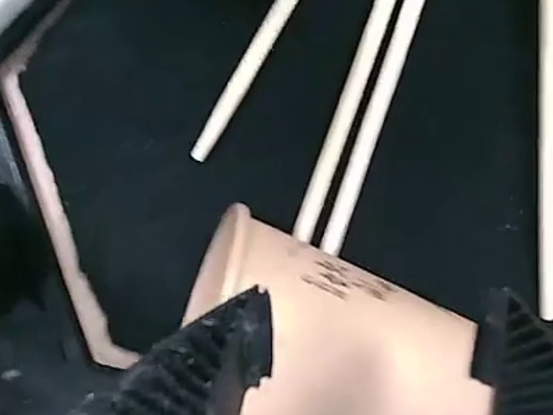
Question: Where along the depth axis is the black worktop at <485, 144>, counting from the camera? I need it in m.
Answer: roughly 0.205 meters

Question: Estimate the distance from the camera to point <98, 208>. I need it in m.
Answer: roughly 0.213 meters

Question: how far away is point <78, 201> from the camera in this shot
I need it in m.
Answer: roughly 0.212 meters

Question: Camera distance of point <38, 347>? I need it in m.
Answer: roughly 0.224 meters

Question: How far off is point <388, 176> from whoever took this picture? I need it in m.
Answer: roughly 0.208 meters

Question: Give the depth of point <457, 76> relative to the camera. I need it in m.
Answer: roughly 0.200 meters

Question: How far into the scene is point <94, 74>, counting from the camera? I need it in m.
Answer: roughly 0.202 meters

Question: i need the depth for point <168, 323>
I need it in m.
Answer: roughly 0.222 meters

